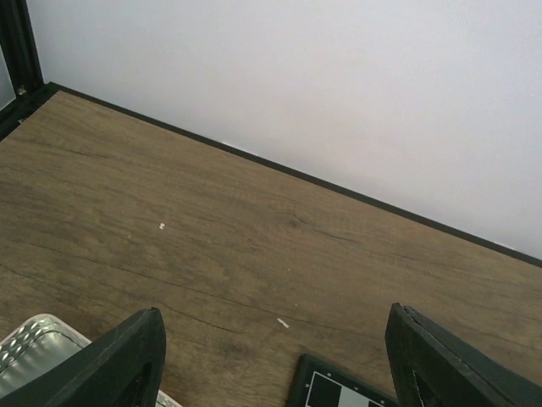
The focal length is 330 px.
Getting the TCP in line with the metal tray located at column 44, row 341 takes 20.2 cm left and 15.7 cm down.
